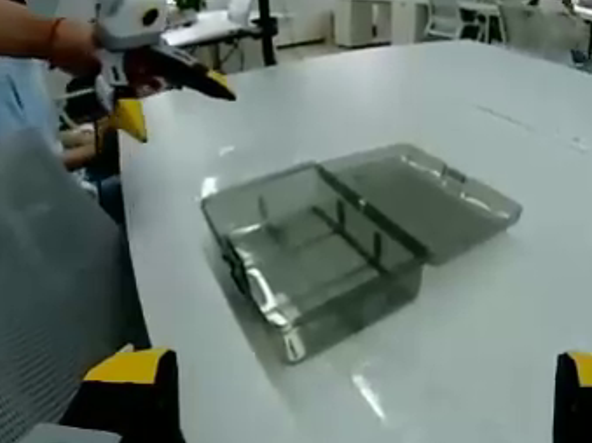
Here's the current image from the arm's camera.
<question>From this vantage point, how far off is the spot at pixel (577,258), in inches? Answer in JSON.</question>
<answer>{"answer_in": 10.1}</answer>
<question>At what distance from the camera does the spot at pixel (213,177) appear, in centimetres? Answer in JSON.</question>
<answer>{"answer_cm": 44.8}</answer>
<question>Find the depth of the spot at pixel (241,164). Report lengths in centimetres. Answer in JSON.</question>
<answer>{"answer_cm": 46.6}</answer>
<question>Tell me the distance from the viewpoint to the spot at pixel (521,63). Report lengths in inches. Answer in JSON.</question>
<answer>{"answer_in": 33.1}</answer>
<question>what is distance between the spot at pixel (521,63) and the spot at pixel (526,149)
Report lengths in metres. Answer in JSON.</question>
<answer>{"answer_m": 0.634}</answer>
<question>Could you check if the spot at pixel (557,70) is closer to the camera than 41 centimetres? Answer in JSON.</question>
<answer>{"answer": false}</answer>
